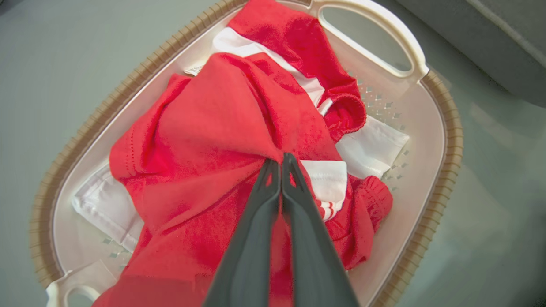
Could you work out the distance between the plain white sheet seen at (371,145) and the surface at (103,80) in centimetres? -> Around 39.2 cm
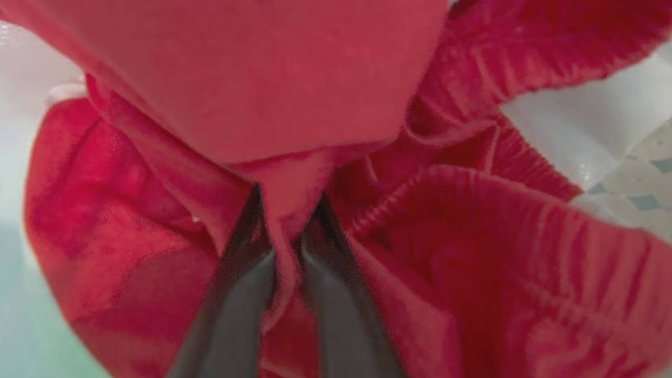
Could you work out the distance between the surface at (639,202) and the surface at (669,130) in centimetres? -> Around 2.4 cm
